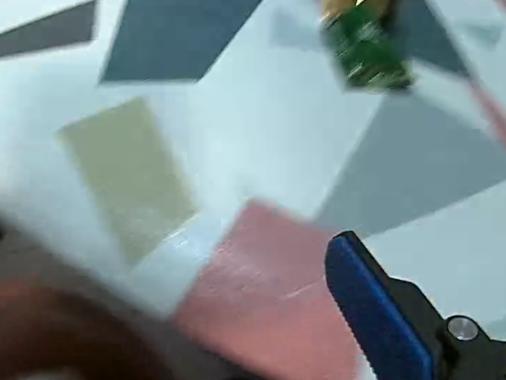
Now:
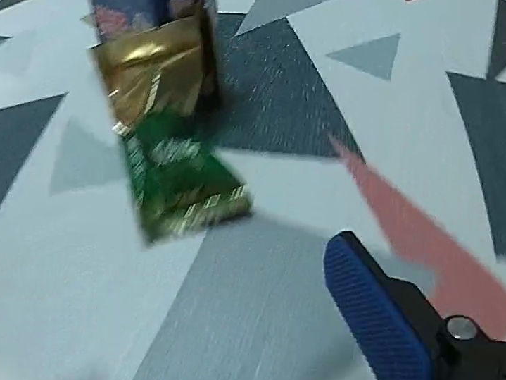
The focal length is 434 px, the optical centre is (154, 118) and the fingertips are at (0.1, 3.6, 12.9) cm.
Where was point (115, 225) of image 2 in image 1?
[320, 75]
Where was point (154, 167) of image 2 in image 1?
[356, 41]
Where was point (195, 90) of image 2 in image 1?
[386, 3]
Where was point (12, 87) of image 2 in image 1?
out of view
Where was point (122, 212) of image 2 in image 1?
[325, 68]
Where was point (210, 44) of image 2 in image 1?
out of view
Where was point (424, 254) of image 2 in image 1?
out of view
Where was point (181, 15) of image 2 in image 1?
out of view
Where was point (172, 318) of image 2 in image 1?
[366, 138]
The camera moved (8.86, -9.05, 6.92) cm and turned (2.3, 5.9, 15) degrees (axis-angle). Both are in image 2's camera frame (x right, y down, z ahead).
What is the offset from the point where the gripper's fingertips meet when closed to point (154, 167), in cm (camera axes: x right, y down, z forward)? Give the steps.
Same point in image 1: (356, 41)
Lens distortion: too large to triangulate
Depth by eye ≈ 19.9 cm
Right of the camera = (x − centre x) × depth ÷ focal length = (154 − 154) × 19.9 ÷ 434 = 0.0 cm
Down from the camera = (y − centre y) × depth ÷ focal length = (167 − 118) × 19.9 ÷ 434 = 2.2 cm
Offset = (right, down, depth) − fingertips = (0.0, 2.2, 19.9) − (0.1, 3.6, 12.9) = (-0.1, -1.4, 7.0) cm
Would the fingertips close on that exact spot? no
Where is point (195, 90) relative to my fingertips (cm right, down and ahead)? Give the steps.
Same point in image 1: (386, 3)
Lens distortion: too large to triangulate
Depth by eye ≈ 21.0 cm
Right of the camera = (x − centre x) × depth ÷ focal length = (195 − 154) × 21.0 ÷ 434 = 2.0 cm
Down from the camera = (y − centre y) × depth ÷ focal length = (90 − 118) × 21.0 ÷ 434 = -1.4 cm
Offset = (right, down, depth) − fingertips = (2.0, -1.4, 21.0) − (0.1, 3.6, 12.9) = (1.9, -5.0, 8.1) cm
Would the fingertips close on that exact spot? no
